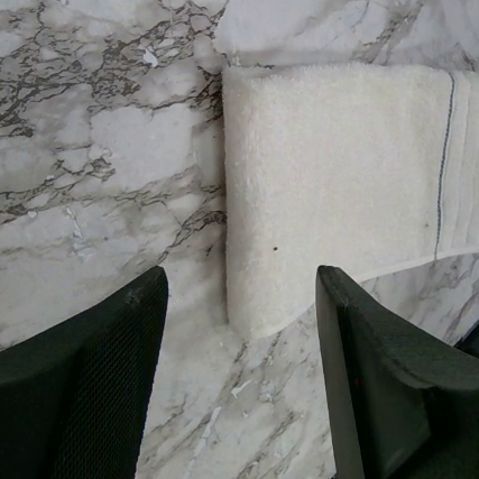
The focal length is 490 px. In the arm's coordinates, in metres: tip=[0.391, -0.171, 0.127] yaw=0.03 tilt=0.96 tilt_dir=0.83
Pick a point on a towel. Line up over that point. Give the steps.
Towel: pixel (367, 193)
Spot straight below the gripper: (75, 213)
Gap right in the picture ~ 0.193 m
Gap up in the picture ~ -0.014 m (as if seen from straight overhead; perspective puts the point's pixel above the landing spot)
Picture right, in the arm's axes = (cos(yaw), sin(yaw)) = (cos(0.03), sin(0.03)) = (1.000, 0.030)
Picture up, in the arm's axes = (-sin(yaw), cos(yaw)) = (-0.030, 1.000)
Move = gap right * picture right + gap up * picture up = 0.193 * (1.000, 0.030) + (-0.014) * (-0.030, 1.000) = (0.193, -0.008) m
Target = tip + move = (0.391, -0.171) + (0.193, -0.008) = (0.584, -0.179) m
Length of the move = sqrt(0.193**2 + (-0.008)**2) = 0.193 m
Lined up to begin with (within 0.02 m)? 0.193 >= 0.02, so no
